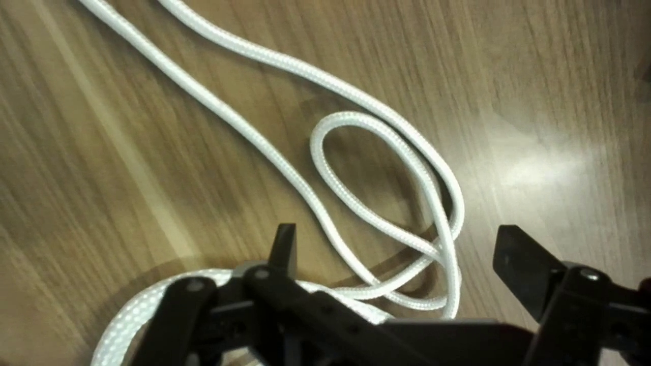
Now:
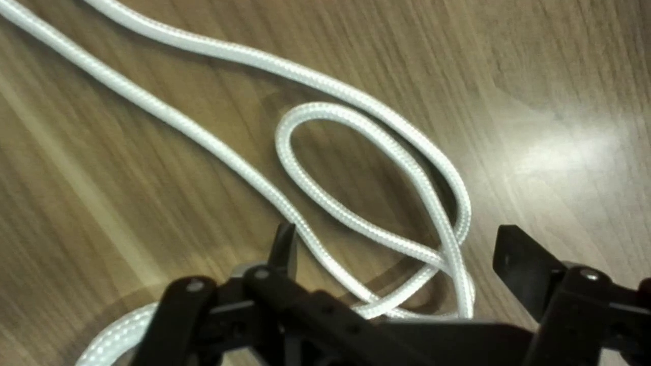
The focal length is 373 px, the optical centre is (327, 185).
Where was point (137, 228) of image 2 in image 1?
[178, 205]
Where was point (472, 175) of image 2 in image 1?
[466, 182]
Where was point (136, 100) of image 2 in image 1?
[193, 94]
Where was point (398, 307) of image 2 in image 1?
[396, 290]
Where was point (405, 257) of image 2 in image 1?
[406, 248]
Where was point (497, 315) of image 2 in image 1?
[475, 303]
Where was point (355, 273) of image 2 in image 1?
[362, 258]
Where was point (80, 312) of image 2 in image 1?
[117, 276]
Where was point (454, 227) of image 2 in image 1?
[450, 226]
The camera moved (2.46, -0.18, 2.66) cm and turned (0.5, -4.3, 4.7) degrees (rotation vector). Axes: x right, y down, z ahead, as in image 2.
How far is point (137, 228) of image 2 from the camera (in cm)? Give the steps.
In image 1: (178, 205)
Lens distortion: small
Corrected for the turn = (178, 205) rotated by (-0.5, 4.3, -4.7) degrees = (212, 218)
Disparity in x = 212 - 137 = 75 px
Pixels from centre = 212 - 327 = -115 px
Depth = (focal length * move right - pixels from centre * move ahead) / disparity = (373 * 2.46 - (-115) * 2.66) / 75 = (917.58 - (-305.9)) / 75 = 1223.48 / 75 = 16.3 cm
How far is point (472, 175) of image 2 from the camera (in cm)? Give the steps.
In image 1: (466, 182)
Lens distortion: small
Corrected for the turn = (466, 182) rotated by (-0.5, 4.3, -4.7) degrees = (498, 172)
Disparity in x = 498 - 472 = 26 px
Pixels from centre = 498 - 327 = 171 px
Depth = (focal length * move right - pixels from centre * move ahead) / disparity = (373 * 2.46 - 171 * 2.66) / 26 = (917.58 - 454.86) / 26 = 462.72 / 26 = 17.8 cm
